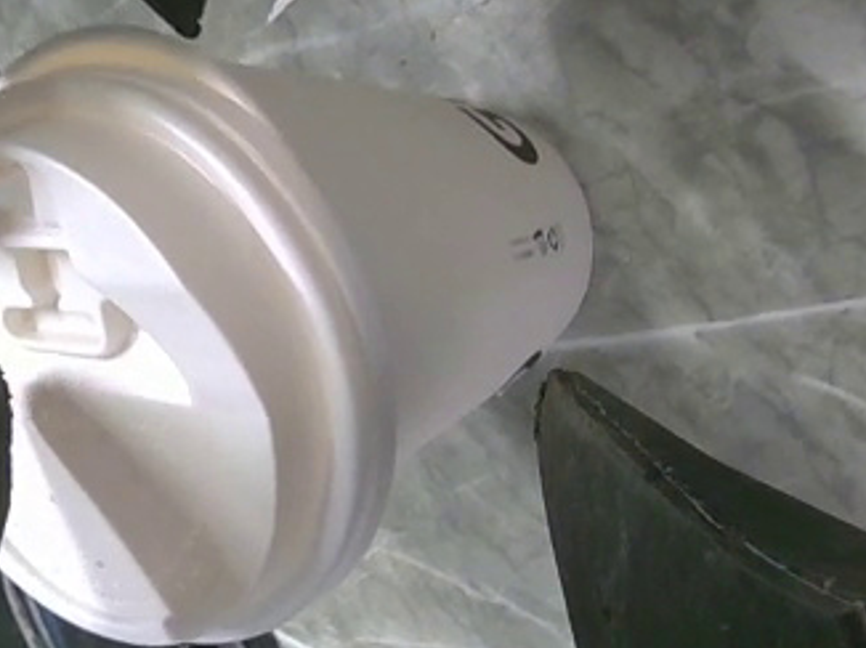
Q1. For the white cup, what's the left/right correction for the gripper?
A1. Left 4 millimetres

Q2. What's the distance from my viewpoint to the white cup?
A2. 128 millimetres

